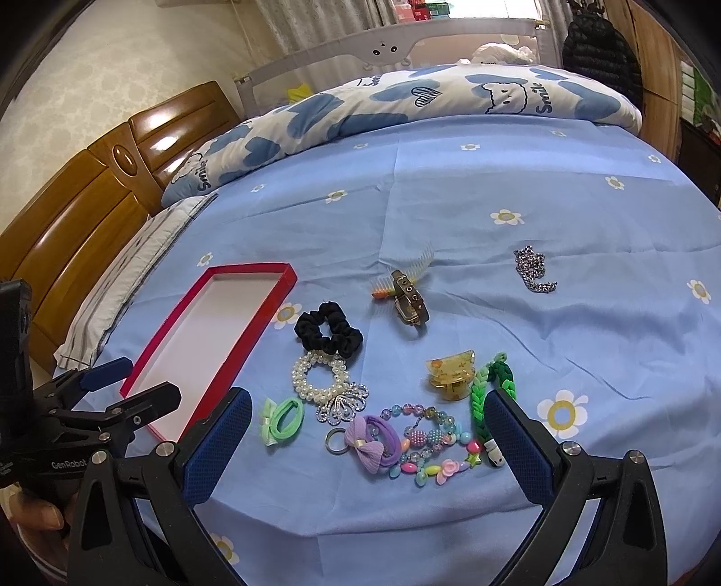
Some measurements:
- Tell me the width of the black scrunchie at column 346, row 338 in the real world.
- approximately 5.1 centimetres
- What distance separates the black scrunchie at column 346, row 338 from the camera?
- approximately 26.9 centimetres
